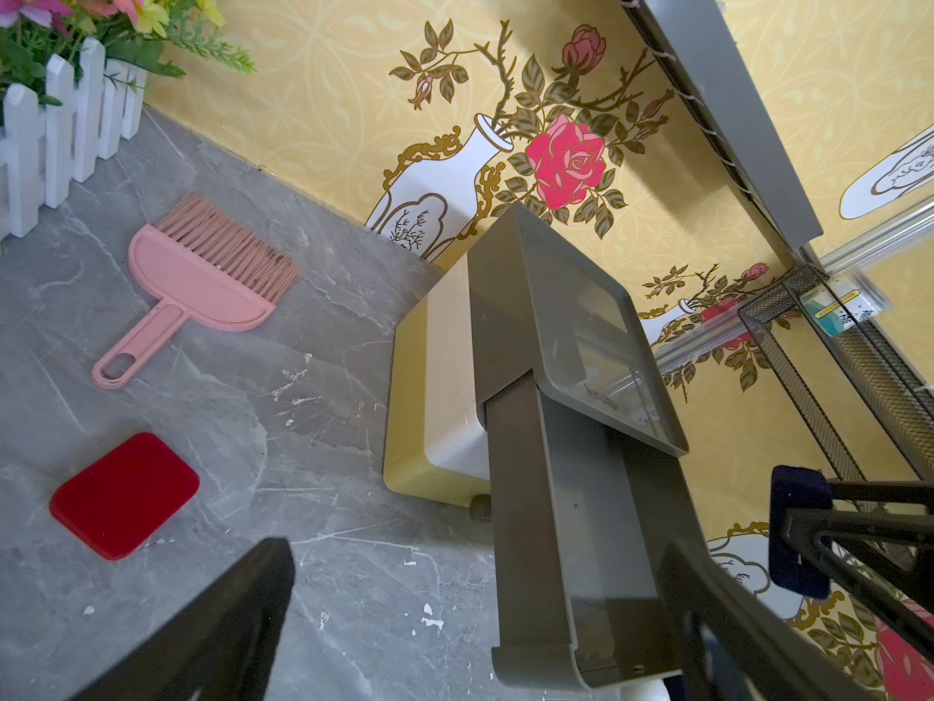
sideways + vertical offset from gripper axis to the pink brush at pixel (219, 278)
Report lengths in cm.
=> 23.7 centimetres left, 3.0 centimetres down.
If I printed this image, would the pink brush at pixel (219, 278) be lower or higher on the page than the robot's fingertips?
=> Higher.
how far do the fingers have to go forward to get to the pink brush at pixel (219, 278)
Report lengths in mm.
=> Roughly 291 millimetres.
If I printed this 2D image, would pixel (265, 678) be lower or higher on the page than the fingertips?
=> Lower.
